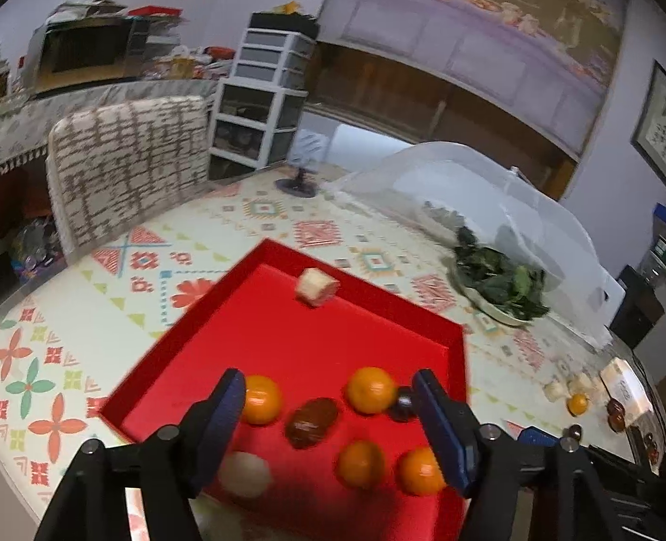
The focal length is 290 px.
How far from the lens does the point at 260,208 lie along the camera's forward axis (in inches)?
16.81

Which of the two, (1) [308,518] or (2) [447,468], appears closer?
(2) [447,468]

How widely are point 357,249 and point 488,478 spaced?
1.230 feet

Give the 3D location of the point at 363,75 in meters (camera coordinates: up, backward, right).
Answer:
(1.110, -1.388, 0.173)

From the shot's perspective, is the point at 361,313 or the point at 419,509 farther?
the point at 361,313

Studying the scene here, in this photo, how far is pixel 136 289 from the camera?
9.18 inches

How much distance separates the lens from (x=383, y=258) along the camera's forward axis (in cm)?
42.0

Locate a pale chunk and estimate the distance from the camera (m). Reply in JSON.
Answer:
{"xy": [244, 468], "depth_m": 0.123}

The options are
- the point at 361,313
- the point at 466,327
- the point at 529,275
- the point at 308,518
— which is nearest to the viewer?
the point at 308,518

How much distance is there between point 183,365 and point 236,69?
5.104 feet

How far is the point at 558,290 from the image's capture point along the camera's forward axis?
1.507ft

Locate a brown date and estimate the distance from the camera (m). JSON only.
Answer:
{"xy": [310, 418], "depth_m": 0.168}

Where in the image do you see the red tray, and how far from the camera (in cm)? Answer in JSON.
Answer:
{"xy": [284, 254], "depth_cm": 30.3}

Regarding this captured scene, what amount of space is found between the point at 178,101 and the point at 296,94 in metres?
0.967

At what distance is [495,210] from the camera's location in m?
0.571

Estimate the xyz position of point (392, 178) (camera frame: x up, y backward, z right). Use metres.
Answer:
(0.177, -0.536, 0.114)

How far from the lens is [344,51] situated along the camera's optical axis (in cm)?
133.7

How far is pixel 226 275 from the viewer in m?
0.239

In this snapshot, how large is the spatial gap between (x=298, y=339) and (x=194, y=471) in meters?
0.193

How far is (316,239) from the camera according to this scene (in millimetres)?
402
